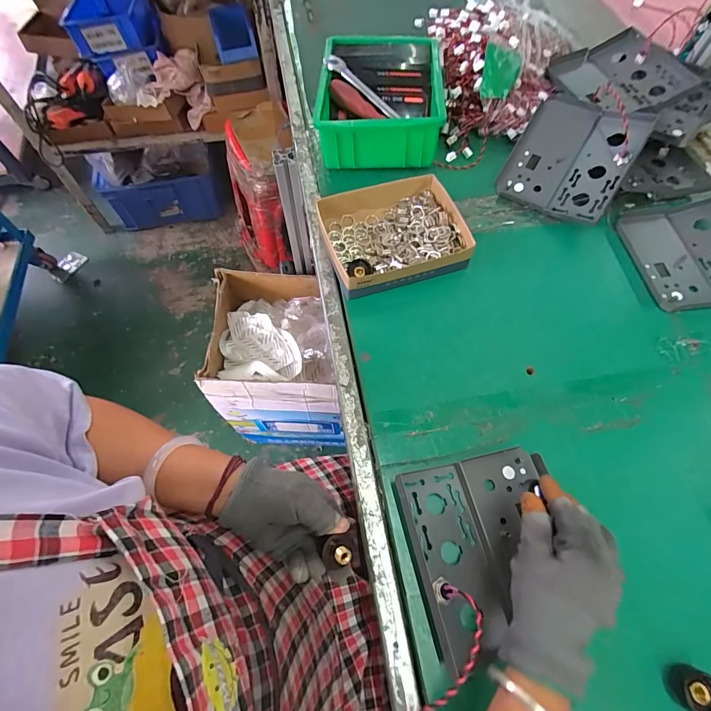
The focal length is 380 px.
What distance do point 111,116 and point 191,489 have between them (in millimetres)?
1280

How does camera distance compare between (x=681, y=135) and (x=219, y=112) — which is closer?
(x=681, y=135)

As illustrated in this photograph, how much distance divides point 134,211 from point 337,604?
1521 mm

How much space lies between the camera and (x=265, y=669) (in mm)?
276

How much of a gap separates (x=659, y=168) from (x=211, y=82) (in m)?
1.17

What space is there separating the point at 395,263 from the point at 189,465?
321 millimetres

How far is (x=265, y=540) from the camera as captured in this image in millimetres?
343

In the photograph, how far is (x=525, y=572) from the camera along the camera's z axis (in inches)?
10.95

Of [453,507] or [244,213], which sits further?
[244,213]

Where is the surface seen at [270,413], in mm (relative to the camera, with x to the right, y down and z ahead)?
(-197, 133, 881)

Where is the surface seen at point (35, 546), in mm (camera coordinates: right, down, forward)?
(-153, 91, 182)

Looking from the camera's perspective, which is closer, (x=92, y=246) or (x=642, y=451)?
(x=642, y=451)

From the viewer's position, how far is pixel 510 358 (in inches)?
17.75

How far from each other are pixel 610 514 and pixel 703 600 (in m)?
0.10

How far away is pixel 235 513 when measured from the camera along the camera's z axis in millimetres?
332

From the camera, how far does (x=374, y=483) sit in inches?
15.21

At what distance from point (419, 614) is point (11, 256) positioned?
1.68 m

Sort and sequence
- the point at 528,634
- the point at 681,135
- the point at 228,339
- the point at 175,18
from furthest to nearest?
the point at 175,18 > the point at 228,339 > the point at 681,135 > the point at 528,634

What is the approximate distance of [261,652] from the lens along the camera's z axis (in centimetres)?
28.2

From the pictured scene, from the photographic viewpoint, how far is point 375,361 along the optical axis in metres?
0.44

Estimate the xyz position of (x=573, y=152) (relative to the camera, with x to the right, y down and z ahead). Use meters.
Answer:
(0.311, -0.289, 0.542)

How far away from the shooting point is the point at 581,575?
26.0 cm

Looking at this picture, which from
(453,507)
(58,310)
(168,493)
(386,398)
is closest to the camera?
(168,493)
